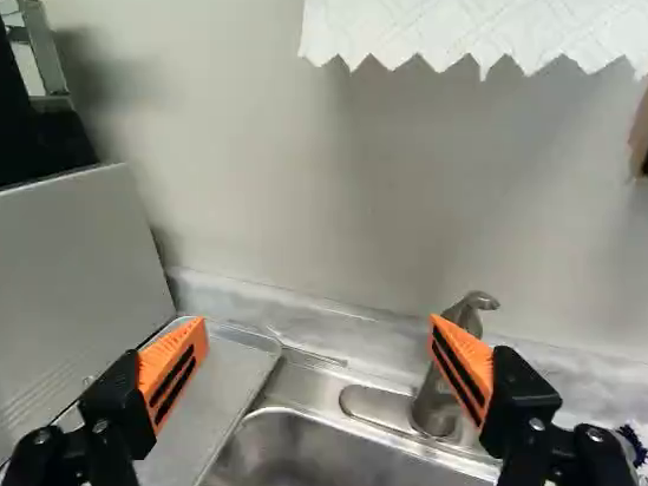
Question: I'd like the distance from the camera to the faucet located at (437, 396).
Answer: roughly 32.7 centimeters

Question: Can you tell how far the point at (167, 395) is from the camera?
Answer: roughly 12.8 centimeters

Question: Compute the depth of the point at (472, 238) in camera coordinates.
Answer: roughly 37.4 centimeters

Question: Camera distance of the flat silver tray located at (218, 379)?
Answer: roughly 44.0 centimeters

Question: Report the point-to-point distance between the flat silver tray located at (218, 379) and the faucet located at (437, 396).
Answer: roughly 32.9 centimeters

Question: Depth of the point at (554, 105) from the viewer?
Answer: roughly 29.5 centimeters

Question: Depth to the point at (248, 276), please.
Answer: roughly 52.4 centimeters

